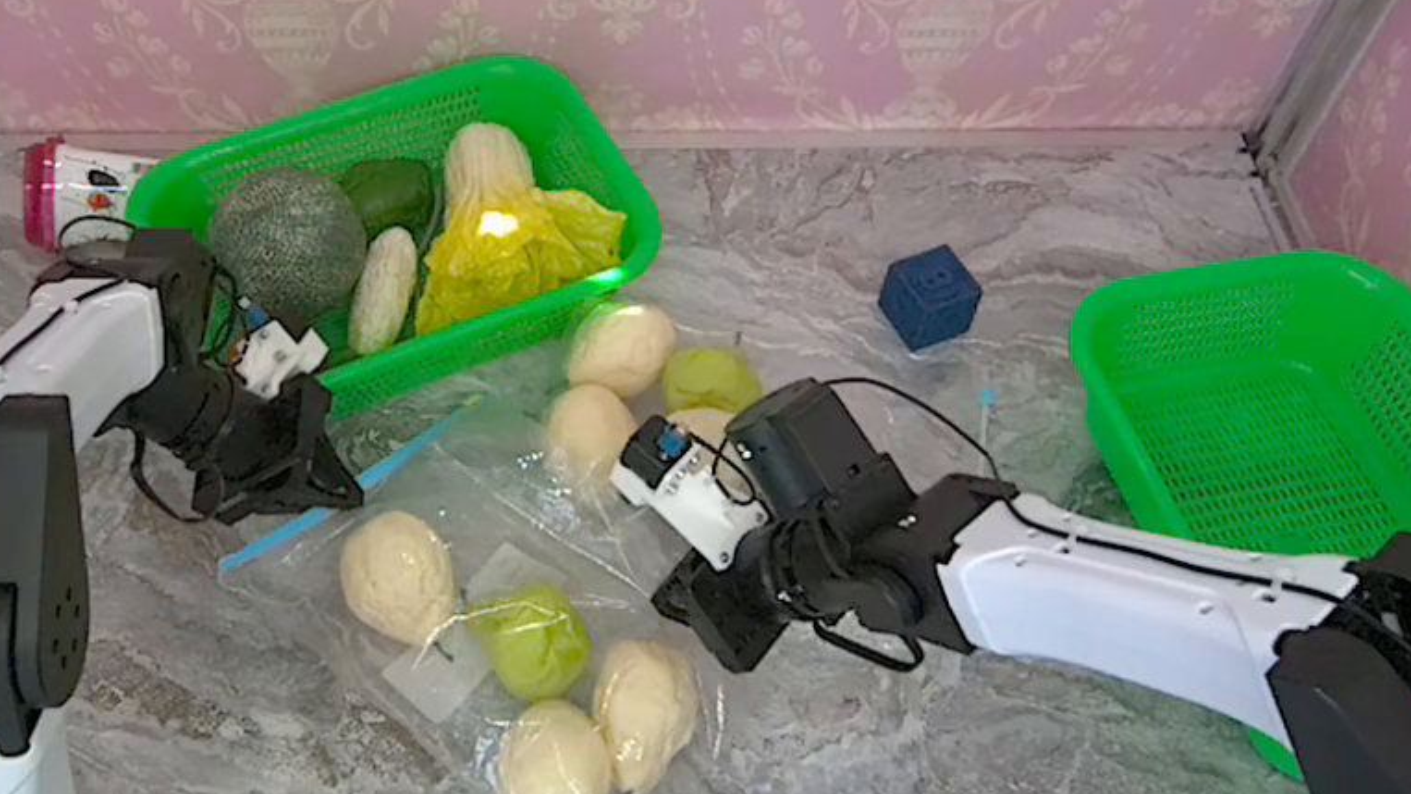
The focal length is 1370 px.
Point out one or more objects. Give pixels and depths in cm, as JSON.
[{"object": "green avocado", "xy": [405, 193], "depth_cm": 111.6}, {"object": "pale cucumber", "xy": [385, 287], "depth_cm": 107.2}]
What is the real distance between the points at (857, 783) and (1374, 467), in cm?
46.6
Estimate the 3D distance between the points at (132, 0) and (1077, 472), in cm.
83.9
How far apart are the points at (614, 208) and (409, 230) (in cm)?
17.2
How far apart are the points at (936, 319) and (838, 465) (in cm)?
36.9
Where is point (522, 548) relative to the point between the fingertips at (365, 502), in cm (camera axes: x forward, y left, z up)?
-1.7, -10.8, -2.8
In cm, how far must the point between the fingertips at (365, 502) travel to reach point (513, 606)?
13.8
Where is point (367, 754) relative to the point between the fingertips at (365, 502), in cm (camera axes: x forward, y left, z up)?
-5.6, -0.8, -15.3
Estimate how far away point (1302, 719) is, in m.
0.463
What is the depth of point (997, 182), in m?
1.200
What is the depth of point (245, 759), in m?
0.885
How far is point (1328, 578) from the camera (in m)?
0.510
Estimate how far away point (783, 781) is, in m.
0.873
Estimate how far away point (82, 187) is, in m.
1.100
